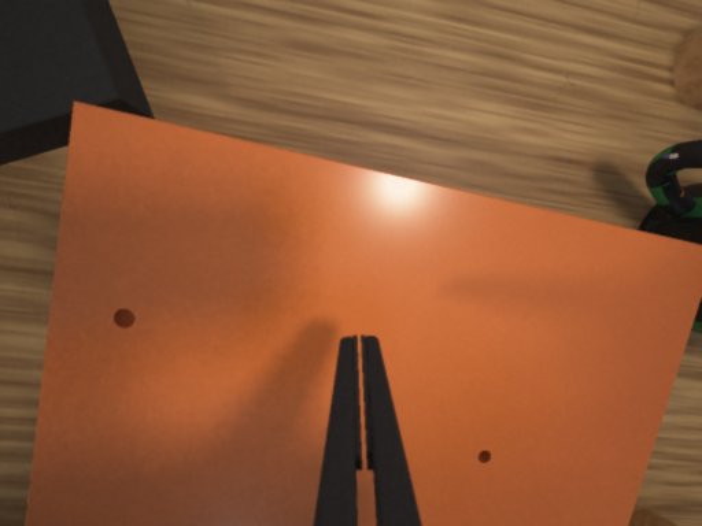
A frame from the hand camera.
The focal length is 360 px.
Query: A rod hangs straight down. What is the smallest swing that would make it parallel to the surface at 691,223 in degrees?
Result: Roughly 2°
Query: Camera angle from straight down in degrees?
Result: Roughly 10°
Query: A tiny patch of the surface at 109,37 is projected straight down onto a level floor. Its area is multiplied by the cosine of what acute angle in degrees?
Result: Roughly 90°
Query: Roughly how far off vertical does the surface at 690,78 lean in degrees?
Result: Roughly 0°
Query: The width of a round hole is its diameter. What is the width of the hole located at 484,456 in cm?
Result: Roughly 0.5 centimeters
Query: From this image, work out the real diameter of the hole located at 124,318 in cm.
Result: Roughly 0.6 centimeters
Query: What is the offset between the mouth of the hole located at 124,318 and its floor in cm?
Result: Roughly 0.4 centimeters
